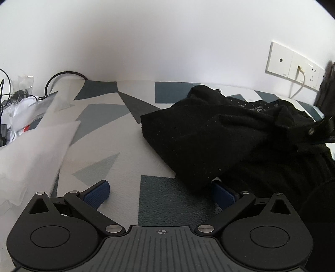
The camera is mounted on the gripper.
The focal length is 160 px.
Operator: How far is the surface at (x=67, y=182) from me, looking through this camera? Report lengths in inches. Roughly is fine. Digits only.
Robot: 6
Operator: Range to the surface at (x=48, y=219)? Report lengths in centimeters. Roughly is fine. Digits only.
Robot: 6
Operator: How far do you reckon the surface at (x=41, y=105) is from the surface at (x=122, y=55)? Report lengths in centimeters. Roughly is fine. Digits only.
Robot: 24
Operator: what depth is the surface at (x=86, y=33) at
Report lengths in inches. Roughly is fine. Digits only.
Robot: 11
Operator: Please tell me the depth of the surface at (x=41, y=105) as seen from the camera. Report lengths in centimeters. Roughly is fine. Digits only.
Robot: 30
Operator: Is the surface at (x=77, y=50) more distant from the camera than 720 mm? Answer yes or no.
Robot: No
